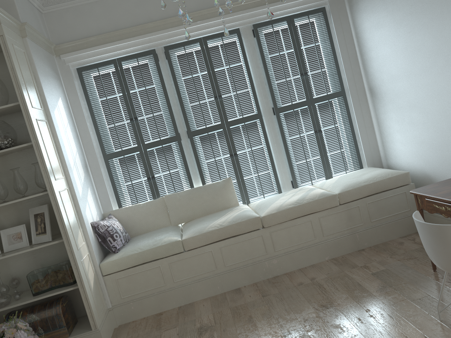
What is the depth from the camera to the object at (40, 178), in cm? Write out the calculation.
Edges: (35, 162), (44, 190)
Real size parallel to the image plane: about 25.0 cm
Size in the image = sqrt((44 - 35)^2 + (190 - 162)^2) = 29 px
Focal length: about 390 px
Depth = focal length * real size / size in the image = 390 * 25.0 / 29 = 336.2 cm
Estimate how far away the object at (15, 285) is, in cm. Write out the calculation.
Edges: (13, 276), (17, 299)
Real size parallel to the image plane: about 20.0 cm
Size in the image = sqrt((17 - 13)^2 + (299 - 276)^2) = 23 px
Depth = focal length * real size / size in the image = 390 * 20.0 / 23 = 339.1 cm
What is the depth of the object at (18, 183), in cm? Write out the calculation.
Edges: (16, 167), (23, 196)
Real size parallel to the image plane: about 24.8 cm
Size in the image = sqrt((23 - 16)^2 + (196 - 167)^2) = 30 px
Depth = focal length * real size / size in the image = 390 * 24.8 / 30 = 322.4 cm
